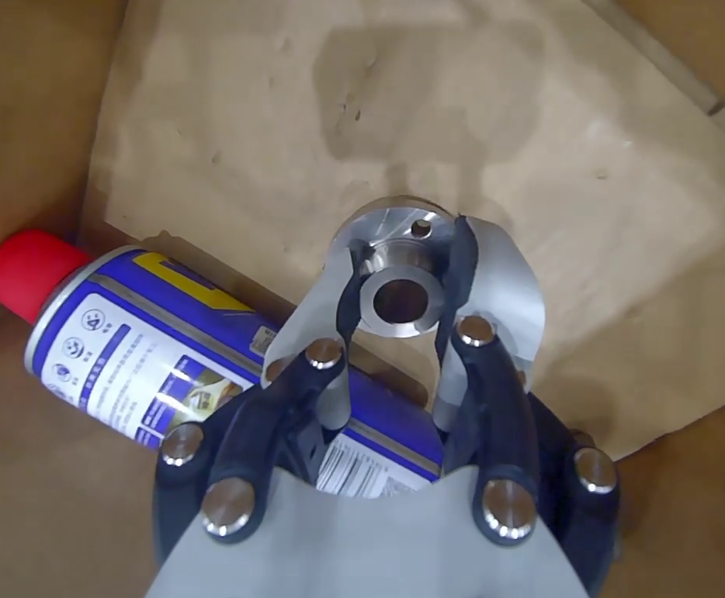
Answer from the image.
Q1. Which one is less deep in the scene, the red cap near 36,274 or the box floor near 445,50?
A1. box floor

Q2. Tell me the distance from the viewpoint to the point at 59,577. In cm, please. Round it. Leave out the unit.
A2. 13

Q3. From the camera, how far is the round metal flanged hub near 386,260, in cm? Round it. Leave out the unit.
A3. 12

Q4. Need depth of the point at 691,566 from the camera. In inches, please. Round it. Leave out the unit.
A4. 5

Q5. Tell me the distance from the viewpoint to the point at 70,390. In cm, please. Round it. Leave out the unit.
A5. 13

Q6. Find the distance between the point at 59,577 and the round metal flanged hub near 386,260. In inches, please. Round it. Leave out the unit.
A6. 6

